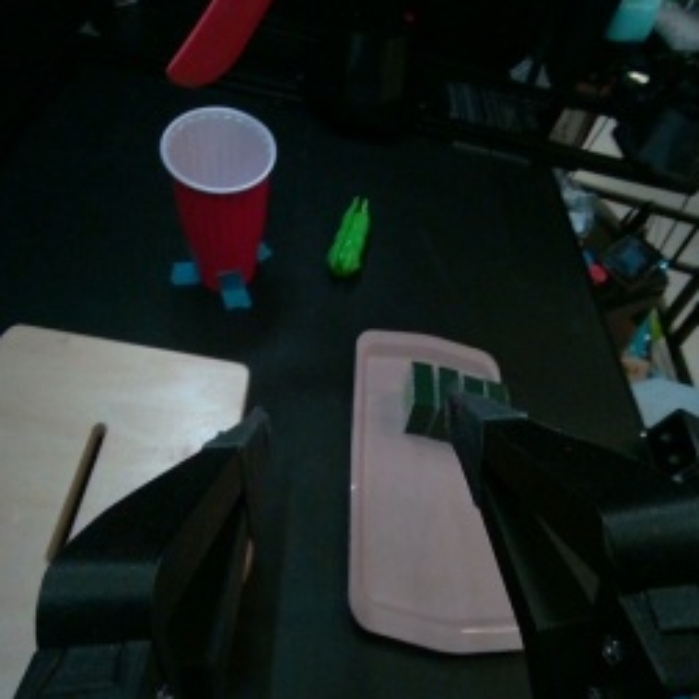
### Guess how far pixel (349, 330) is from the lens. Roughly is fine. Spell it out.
Eighteen inches

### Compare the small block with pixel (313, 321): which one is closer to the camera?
The small block

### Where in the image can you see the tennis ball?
Tennis ball not found

